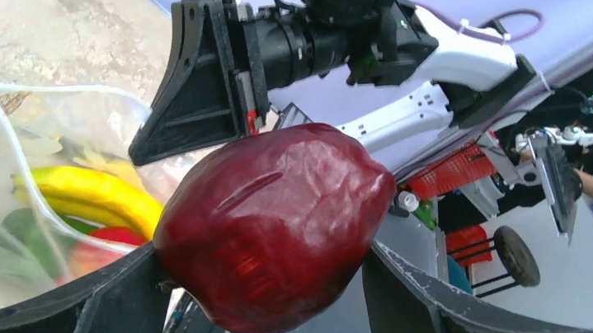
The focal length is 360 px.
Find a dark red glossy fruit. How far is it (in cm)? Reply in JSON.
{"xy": [278, 205], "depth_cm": 10.7}
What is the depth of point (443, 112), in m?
0.51
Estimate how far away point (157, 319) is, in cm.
12.0
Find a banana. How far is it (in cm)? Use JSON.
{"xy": [84, 186], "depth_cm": 33.3}
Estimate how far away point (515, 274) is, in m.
1.82
